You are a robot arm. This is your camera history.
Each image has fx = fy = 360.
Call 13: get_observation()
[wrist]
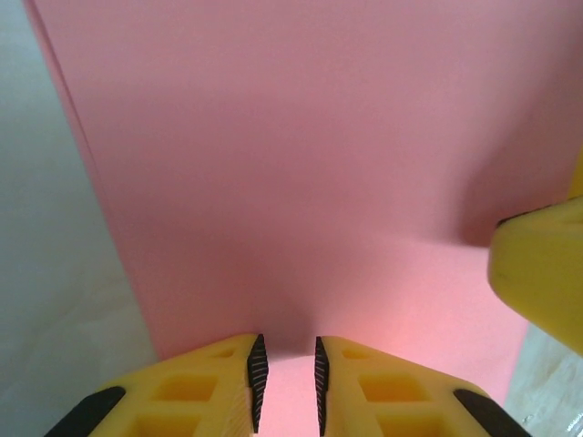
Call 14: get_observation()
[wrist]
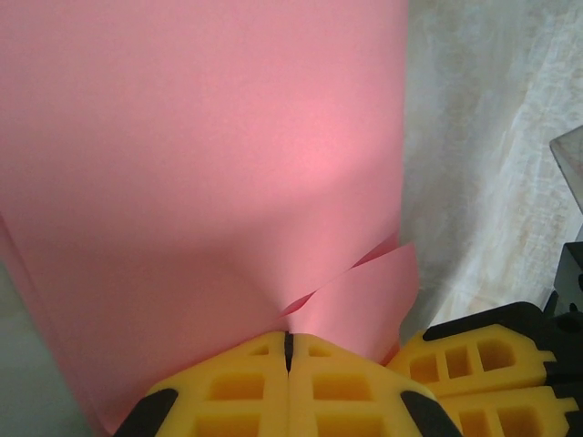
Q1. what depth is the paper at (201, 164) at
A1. about 0.070 m

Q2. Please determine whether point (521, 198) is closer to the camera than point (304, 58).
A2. no

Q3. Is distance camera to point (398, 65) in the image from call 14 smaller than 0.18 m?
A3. yes

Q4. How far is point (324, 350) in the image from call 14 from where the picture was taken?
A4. about 0.081 m

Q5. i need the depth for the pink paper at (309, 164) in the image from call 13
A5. about 0.087 m

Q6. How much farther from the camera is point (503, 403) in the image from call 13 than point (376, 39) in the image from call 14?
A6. 0.080 m

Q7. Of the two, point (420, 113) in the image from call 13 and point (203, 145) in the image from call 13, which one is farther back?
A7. point (420, 113) in the image from call 13

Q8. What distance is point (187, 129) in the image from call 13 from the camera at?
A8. about 0.072 m

